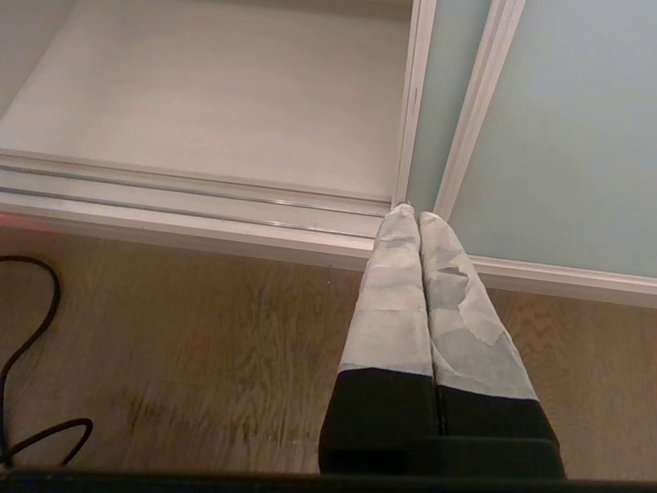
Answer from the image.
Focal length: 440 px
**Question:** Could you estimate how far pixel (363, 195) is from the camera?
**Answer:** about 71.9 centimetres

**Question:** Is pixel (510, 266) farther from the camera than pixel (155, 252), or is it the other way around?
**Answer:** pixel (155, 252)

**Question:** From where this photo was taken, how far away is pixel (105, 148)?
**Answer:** about 78.6 centimetres

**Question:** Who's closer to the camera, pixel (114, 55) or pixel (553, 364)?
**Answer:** pixel (553, 364)

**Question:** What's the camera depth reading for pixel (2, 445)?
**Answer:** about 66.2 centimetres

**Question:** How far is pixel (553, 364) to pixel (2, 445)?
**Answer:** about 80.9 centimetres

